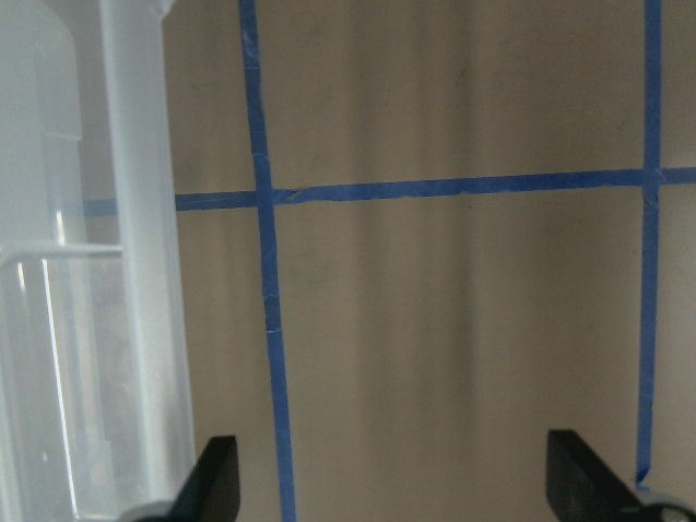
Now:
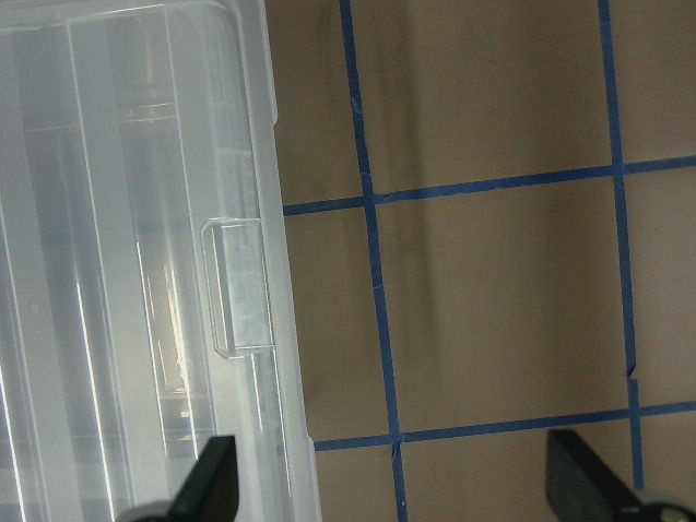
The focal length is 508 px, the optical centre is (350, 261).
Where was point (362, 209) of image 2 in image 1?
[253, 210]
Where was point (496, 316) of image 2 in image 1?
[450, 384]
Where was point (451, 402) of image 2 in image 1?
[376, 504]
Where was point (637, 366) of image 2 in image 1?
[651, 468]
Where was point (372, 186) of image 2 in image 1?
[269, 176]
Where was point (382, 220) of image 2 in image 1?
[284, 229]
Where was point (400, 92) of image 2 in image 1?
[320, 27]
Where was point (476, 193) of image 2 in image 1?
[432, 198]
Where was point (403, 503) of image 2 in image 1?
out of view
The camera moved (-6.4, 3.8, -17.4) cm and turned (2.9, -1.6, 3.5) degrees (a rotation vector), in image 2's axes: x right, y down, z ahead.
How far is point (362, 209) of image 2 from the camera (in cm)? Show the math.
Match in image 1: (253, 210)
Lens distortion: small
Corrected for the turn = (253, 210) rotated by (-2.9, 1.6, -3.5) degrees = (266, 242)
Disparity in x = 266 - 362 = -96 px
Pixels from centre = 266 - 350 = -84 px
Depth = (focal length × move right - pixels from centre × move ahead) / disparity = (508 × (-6.4) - (-84) × (-17.4)) / (-96) = (-3251.2 - 1461.6) / (-96) = -4712.8 / (-96) = 49.1 cm
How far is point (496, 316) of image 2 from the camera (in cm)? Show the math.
Match in image 1: (450, 384)
Lens distortion: small
Corrected for the turn = (450, 384) rotated by (-2.9, 1.6, -3.5) degrees = (475, 405)
Disparity in y = 405 - 316 = 89 px
Pixels from centre = 405 - 261 = 144 px
Depth = (focal length × move down - pixels from centre × move ahead) / disparity = (508 × 3.8 - 144 × (-17.4)) / 89 = (1930.4 - (-2505.6)) / 89 = 4436 / 89 = 49.8 cm
